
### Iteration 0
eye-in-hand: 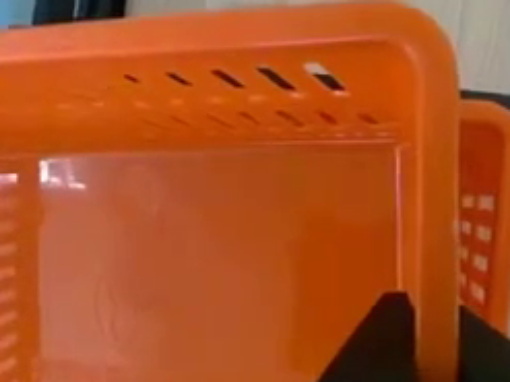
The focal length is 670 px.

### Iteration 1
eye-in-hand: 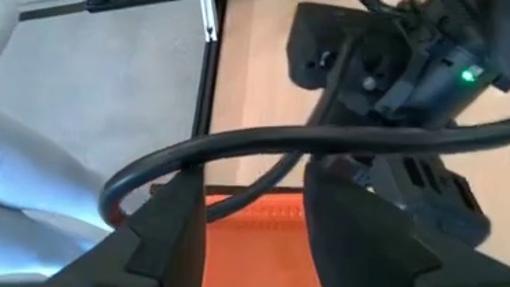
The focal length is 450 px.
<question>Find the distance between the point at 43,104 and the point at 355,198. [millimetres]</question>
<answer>2035 millimeters</answer>
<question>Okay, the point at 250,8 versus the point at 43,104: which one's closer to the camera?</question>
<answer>the point at 250,8</answer>
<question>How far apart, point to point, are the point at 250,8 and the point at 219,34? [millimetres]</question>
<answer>69 millimeters</answer>
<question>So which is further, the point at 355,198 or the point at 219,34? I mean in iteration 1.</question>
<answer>the point at 219,34</answer>
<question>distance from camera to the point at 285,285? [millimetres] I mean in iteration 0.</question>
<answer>194 millimeters</answer>
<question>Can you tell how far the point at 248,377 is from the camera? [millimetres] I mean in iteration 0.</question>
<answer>200 millimeters</answer>
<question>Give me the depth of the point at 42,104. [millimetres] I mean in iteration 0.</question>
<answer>140 millimeters</answer>
